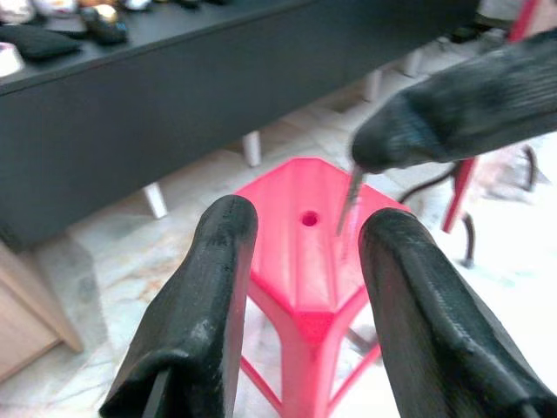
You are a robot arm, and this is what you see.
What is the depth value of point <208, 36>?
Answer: 85 cm
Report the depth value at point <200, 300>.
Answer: 6 cm
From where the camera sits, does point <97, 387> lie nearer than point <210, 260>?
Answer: no
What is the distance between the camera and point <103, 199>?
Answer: 87 cm
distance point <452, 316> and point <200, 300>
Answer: 4 cm
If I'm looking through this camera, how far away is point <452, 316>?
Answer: 6 cm
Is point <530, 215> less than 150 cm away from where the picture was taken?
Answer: yes
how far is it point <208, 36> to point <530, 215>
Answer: 113 cm
